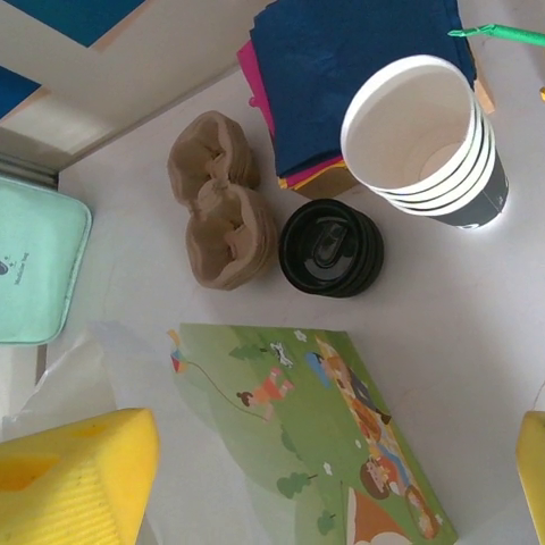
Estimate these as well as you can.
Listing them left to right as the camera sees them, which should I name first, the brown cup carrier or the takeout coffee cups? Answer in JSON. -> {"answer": "the brown cup carrier"}
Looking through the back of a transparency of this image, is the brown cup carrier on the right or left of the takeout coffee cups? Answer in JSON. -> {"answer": "right"}
